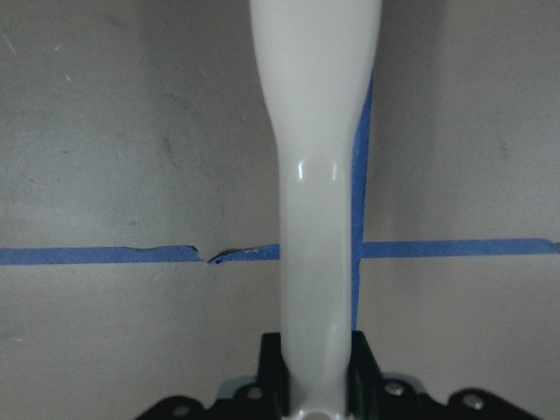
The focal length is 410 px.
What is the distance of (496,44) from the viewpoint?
0.584ft

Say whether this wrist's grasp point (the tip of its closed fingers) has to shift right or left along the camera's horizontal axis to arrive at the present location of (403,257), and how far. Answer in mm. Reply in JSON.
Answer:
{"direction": "right", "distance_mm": 55}

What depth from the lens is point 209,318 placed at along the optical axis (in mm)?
236

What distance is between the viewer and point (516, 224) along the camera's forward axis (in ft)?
0.701

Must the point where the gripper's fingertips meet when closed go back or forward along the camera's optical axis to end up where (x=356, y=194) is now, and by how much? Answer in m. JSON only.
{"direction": "forward", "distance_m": 0.045}

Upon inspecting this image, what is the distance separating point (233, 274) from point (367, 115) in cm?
11.0

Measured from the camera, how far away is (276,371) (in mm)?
130

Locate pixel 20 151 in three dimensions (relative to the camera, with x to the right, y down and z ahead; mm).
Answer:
(-126, -29, 196)

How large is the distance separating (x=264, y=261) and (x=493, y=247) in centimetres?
12.4

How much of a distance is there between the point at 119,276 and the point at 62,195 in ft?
0.172

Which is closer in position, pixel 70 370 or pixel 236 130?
pixel 236 130

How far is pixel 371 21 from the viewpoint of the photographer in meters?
0.128

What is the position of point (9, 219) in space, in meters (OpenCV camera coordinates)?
(-0.141, 0.004, 0.210)

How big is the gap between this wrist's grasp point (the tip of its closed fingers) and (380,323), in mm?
91

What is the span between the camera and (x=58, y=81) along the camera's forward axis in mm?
183

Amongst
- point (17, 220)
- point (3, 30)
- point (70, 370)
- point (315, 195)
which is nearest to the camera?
point (315, 195)

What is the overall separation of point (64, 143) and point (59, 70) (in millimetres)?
34

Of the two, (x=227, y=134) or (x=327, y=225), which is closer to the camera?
(x=327, y=225)

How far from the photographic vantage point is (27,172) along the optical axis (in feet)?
0.656

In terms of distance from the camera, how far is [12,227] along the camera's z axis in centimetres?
21.2

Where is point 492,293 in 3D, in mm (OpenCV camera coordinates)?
(120, 47, 231)

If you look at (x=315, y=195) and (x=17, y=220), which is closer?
(x=315, y=195)

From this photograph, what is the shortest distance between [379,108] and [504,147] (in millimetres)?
66

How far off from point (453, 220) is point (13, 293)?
9.66 inches

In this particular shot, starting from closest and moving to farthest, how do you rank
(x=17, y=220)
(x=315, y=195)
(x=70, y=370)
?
(x=315, y=195), (x=17, y=220), (x=70, y=370)

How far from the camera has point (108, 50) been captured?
0.583ft

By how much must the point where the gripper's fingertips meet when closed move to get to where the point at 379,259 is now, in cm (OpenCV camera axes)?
(4.1, -3.2, 6.1)
